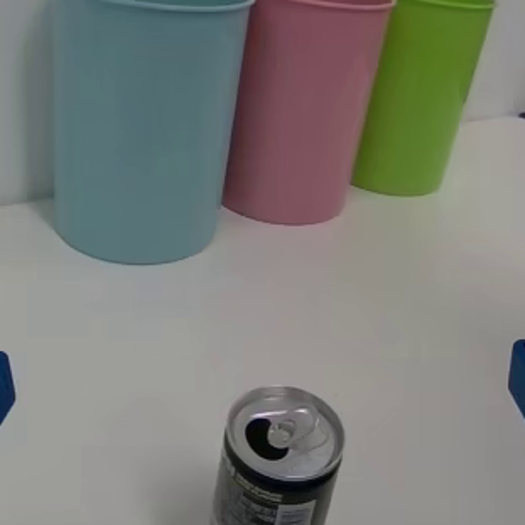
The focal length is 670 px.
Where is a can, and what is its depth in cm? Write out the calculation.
Position in the image: (272, 510)
Endpoints: (213, 497), (326, 516)
Span in the image = sqrt((326 - 213)**2 + (516 - 497)**2) = 115 px
Physical span ~ 5.1 cm
Distance = focal length * physical span / span in the image = 670 * 5.1 / 115 = 29.7 cm
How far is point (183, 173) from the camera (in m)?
0.548
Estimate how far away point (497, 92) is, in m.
1.042
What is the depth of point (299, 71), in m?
0.599
